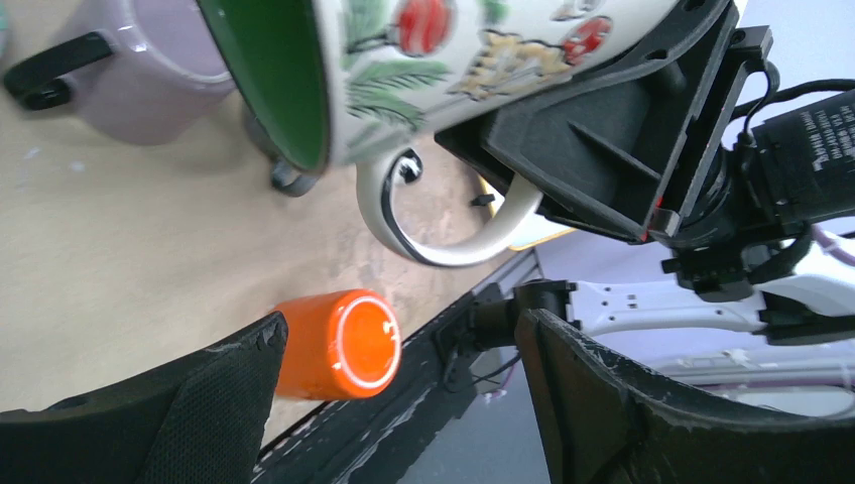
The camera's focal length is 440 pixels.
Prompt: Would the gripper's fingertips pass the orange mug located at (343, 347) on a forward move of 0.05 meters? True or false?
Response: False

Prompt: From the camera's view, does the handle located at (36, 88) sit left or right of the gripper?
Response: Left

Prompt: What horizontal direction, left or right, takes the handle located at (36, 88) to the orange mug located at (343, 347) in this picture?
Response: Right

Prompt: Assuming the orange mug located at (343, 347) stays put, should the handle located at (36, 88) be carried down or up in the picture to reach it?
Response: Down

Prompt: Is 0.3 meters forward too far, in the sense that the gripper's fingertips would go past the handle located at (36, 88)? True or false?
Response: True

